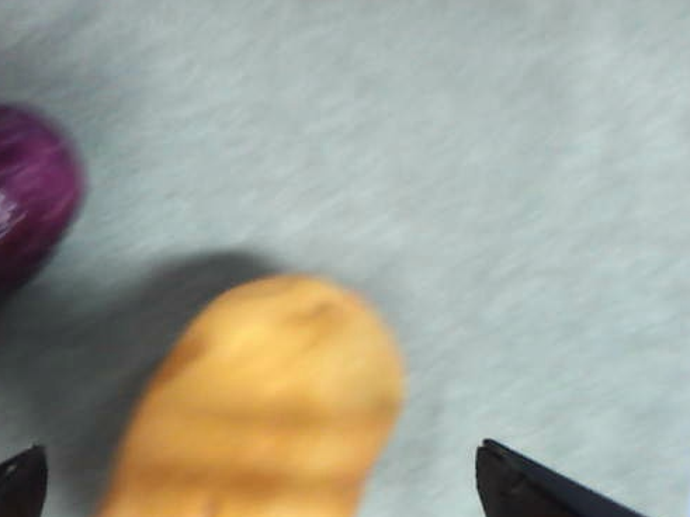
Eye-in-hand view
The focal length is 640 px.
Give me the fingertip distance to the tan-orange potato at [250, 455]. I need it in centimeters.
0.3

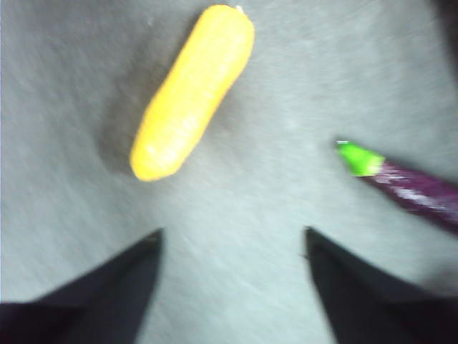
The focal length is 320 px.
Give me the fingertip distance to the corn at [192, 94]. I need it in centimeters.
11.5

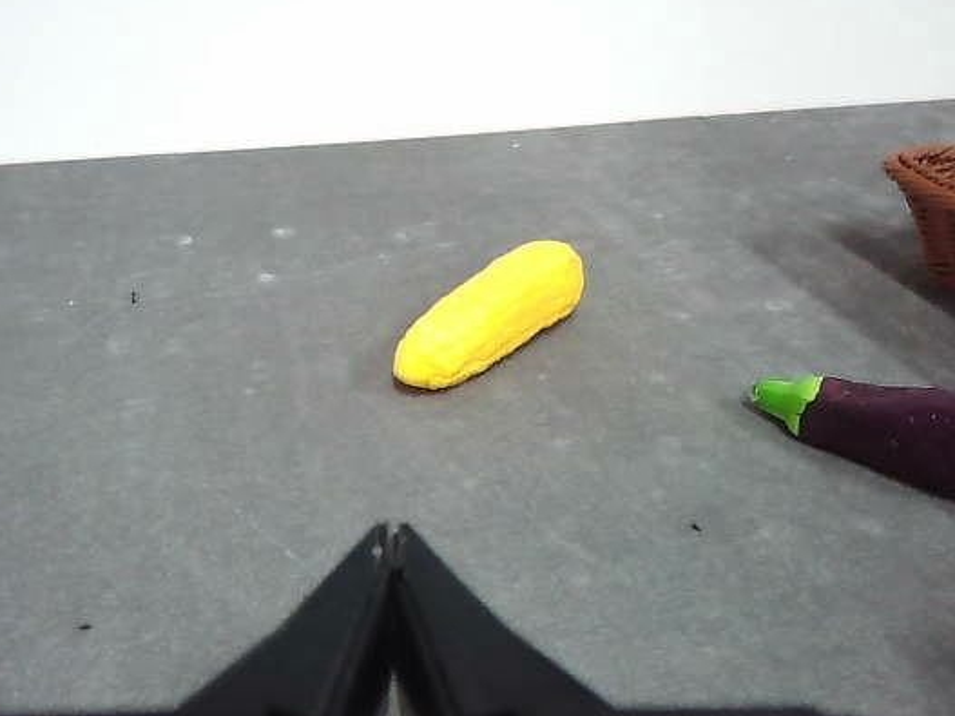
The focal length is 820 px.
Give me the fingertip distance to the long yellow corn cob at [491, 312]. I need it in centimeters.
26.2

